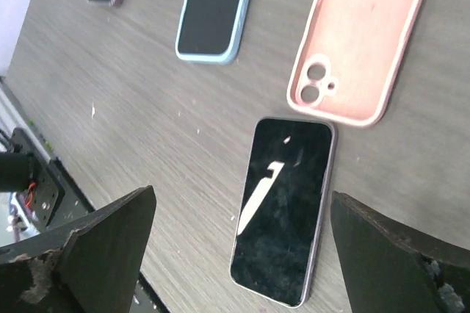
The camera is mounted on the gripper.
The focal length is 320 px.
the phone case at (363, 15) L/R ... Right.
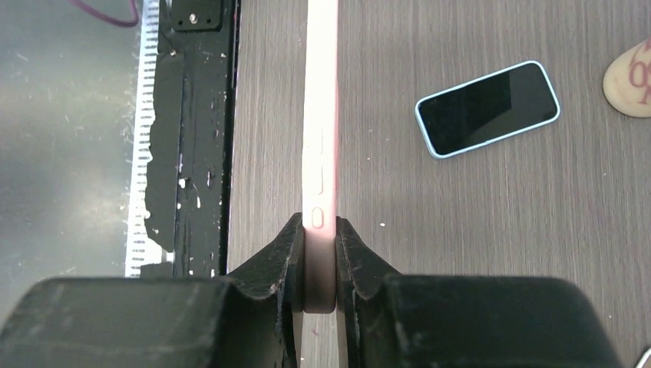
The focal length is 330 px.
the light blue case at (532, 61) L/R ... Right.
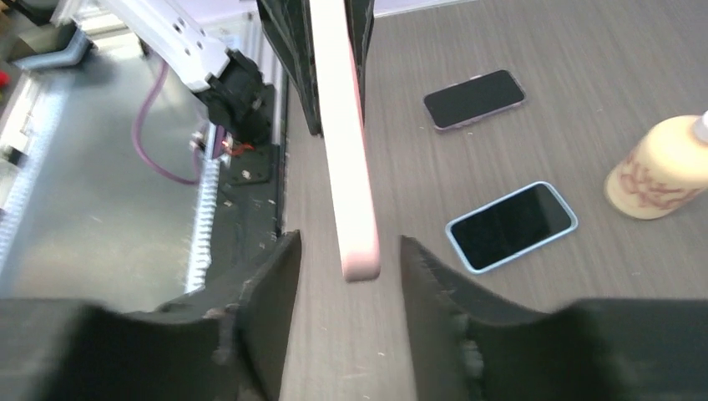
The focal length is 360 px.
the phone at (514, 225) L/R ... Right.
